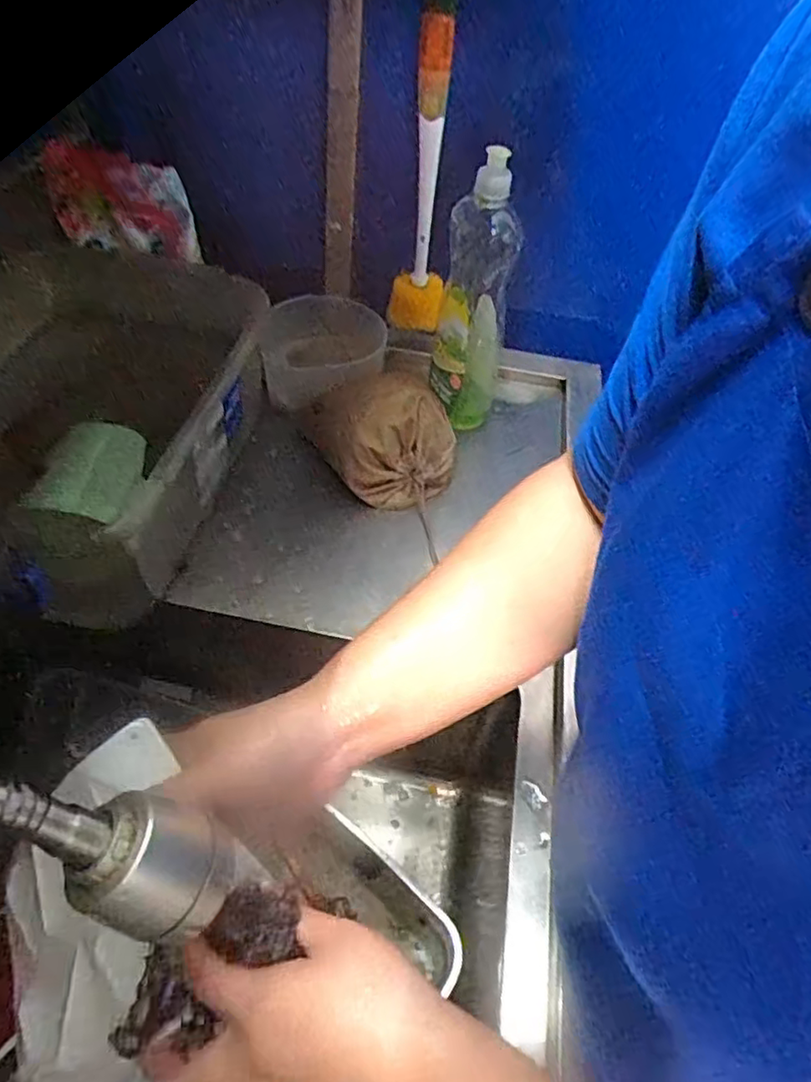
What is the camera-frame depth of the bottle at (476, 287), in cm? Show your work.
Opposite edges: (498, 144), (458, 432)
Actual size parallel to the image plane ≈ 29.3 cm
Size in the image = sqrt((498 - 458)^2 + (432 - 144)^2) = 291 px
Focal length ≈ 630 px
Distance = focal length * actual size / size in the image = 630 * 29.3 / 291 = 63.4 cm
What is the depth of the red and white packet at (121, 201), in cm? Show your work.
Opposite edges: (45, 144), (202, 261)
Actual size parallel to the image plane ≈ 20.4 cm
Size in the image = sqrt((202 - 45)^2 + (261 - 144)^2) = 196 px
Distance = focal length * actual size / size in the image = 630 * 20.4 / 196 = 65.6 cm
